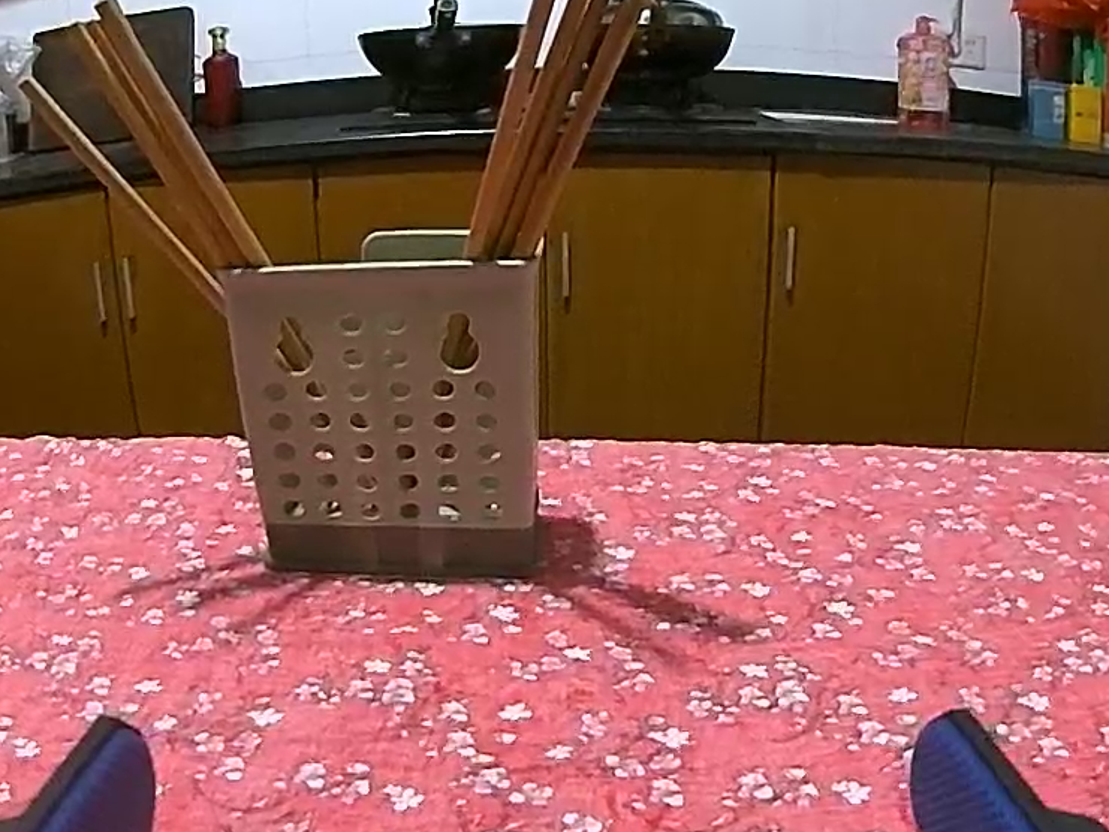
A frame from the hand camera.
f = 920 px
Operator: Relative to the perforated utensil holder located at (385,451), where is the chopstick located at (502,168) along the camera's left/right, up/down and forward/back axes? Measure in cm.
Robot: 5.2 centimetres to the right / 10.2 centimetres up / 6.8 centimetres back
Operator: Would the perforated utensil holder located at (385,451) be too wide for fingers opened to 20 centimetres? Write 1 for yes and 0 for no.
Robot: 0
